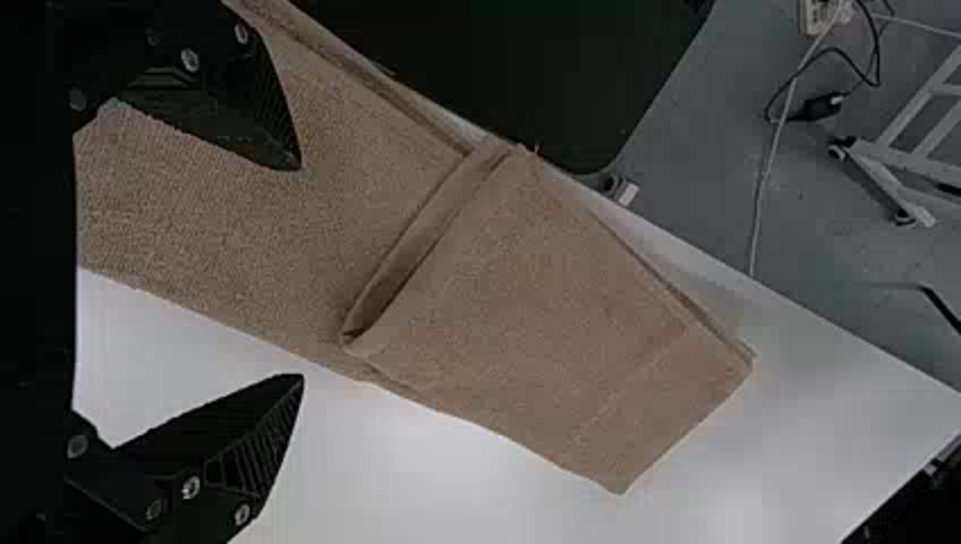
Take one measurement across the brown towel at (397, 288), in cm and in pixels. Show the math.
Real span ≈ 16.1 cm
Edges: (359, 378), (460, 140)
Span in pixels = sqrt((460 - 359)^2 + (378 - 140)^2) = 259 px
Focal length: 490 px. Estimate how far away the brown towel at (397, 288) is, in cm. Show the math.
Distance = focal length * real span / span in pixels = 490 * 16.1 / 259 = 30.5 cm
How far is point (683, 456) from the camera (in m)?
0.482
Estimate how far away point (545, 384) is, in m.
0.366
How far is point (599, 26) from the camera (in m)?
0.731
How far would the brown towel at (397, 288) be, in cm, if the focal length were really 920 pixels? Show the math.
Distance = focal length * real span / span in pixels = 920 * 16.1 / 259 = 57.2 cm
